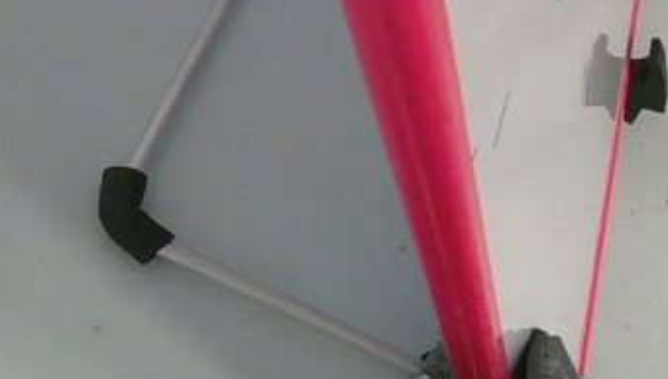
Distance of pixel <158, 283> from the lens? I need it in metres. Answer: 0.231 meters
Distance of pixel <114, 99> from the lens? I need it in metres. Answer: 0.247 meters
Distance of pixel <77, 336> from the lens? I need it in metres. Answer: 0.217 meters
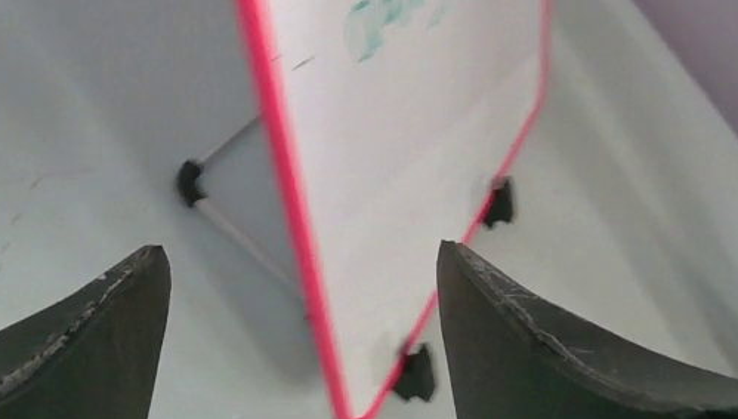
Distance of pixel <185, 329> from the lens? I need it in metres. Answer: 0.293 meters
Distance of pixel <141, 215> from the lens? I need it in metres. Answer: 0.307 meters
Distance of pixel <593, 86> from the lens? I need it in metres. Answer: 0.624 meters
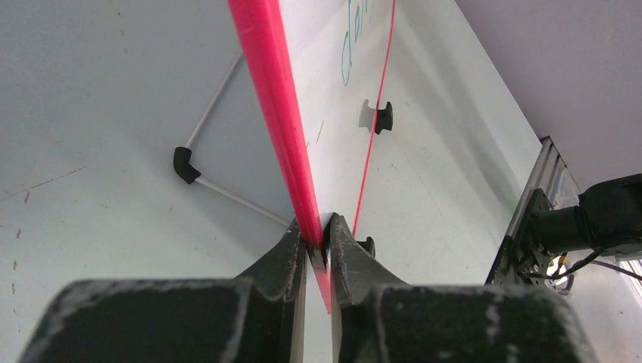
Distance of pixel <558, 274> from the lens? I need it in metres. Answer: 0.492 meters
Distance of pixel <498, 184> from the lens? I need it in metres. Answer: 0.499 meters
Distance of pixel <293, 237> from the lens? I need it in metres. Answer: 0.112 meters
